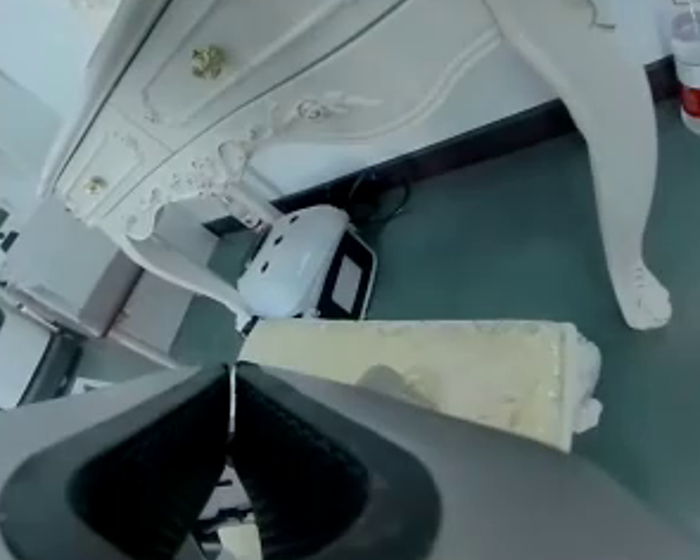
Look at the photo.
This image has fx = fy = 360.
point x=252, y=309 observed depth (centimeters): 88.2
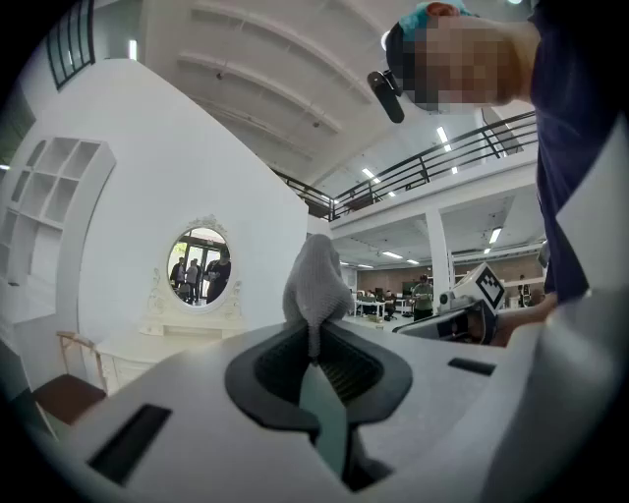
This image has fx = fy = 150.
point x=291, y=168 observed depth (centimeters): 570.4
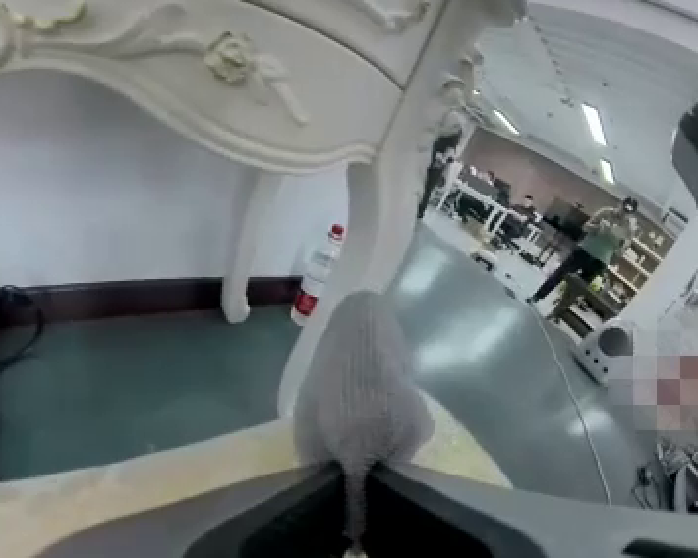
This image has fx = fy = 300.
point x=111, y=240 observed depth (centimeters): 52.1
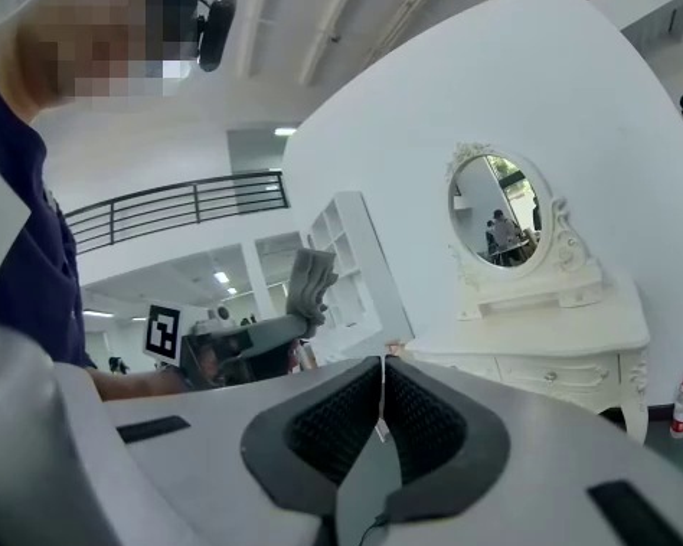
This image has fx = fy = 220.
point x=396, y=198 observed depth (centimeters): 141.9
